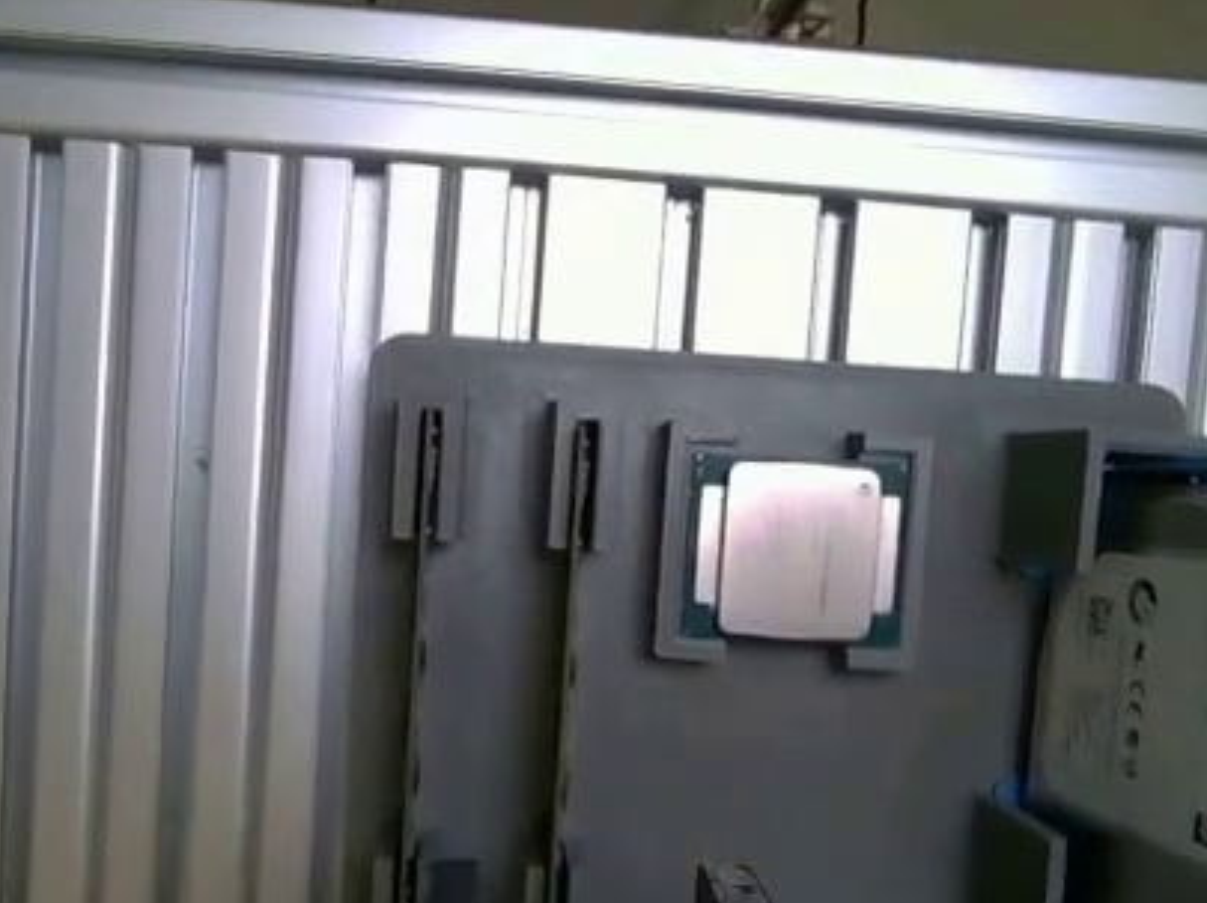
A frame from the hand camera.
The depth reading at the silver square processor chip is 28.1cm.
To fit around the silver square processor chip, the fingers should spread 3.8cm.
